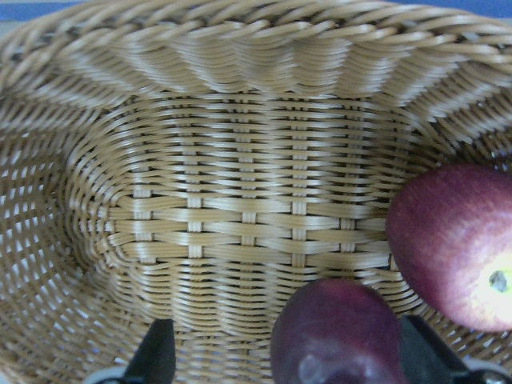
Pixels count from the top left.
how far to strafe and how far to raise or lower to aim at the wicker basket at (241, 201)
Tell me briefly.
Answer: Shift it 2.2 centimetres to the left and 4.4 centimetres up.
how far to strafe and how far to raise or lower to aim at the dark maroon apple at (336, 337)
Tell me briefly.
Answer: Shift it 2.8 centimetres to the right and 1.8 centimetres down.
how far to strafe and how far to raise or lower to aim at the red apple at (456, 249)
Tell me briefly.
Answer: Shift it 7.5 centimetres to the right and 3.2 centimetres up.
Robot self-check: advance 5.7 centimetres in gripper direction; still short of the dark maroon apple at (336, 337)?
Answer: Nope.
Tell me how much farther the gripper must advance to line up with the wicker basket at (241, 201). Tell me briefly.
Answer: The wicker basket at (241, 201): 7.3 centimetres.
